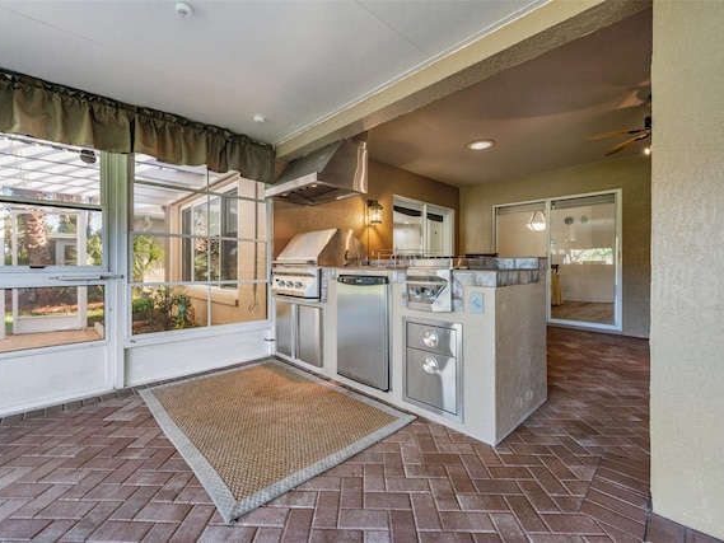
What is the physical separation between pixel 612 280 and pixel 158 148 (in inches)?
251

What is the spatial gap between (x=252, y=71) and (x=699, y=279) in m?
2.68

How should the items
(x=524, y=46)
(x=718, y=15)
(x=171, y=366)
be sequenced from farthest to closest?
(x=171, y=366)
(x=524, y=46)
(x=718, y=15)

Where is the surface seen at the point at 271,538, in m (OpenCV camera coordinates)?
(-0.35, 1.04, 1.22)

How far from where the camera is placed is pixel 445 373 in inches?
80.1

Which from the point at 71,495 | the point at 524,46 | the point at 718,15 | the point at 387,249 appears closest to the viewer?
the point at 718,15

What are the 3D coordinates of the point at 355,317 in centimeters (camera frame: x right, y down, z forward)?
(-6, 39, 264)

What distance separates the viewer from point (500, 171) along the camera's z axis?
4986mm

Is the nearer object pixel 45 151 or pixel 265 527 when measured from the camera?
pixel 265 527

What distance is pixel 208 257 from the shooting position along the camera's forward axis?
3.24 m

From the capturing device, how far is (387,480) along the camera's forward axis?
61.2 inches

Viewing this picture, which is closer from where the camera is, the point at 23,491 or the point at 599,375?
the point at 23,491

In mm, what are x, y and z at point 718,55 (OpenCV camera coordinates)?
(1328, -807, 1198)

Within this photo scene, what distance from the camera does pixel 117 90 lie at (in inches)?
93.4

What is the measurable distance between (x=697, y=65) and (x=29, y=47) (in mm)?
3447

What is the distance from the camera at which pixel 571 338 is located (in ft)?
14.6

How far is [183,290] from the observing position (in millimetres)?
3108

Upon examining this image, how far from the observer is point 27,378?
231 centimetres

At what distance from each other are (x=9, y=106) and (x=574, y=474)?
13.5 ft

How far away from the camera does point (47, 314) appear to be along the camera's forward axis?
2.44m

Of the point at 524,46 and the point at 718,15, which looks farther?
the point at 524,46

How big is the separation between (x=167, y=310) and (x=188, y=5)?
2.46 m

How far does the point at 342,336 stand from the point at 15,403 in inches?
96.2
